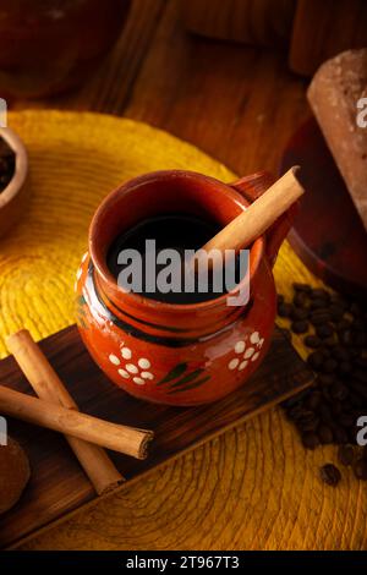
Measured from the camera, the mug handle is 0.54 m away.
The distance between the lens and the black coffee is 0.57 m.
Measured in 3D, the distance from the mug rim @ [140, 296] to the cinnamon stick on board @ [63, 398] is 0.09 m.
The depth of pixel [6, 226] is 0.68 m.
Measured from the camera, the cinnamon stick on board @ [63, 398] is 0.58 m away.
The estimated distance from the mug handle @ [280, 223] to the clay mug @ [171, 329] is 0.07 m.
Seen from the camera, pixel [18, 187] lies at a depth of 0.66 m.
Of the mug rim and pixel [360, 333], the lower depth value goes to the mug rim.
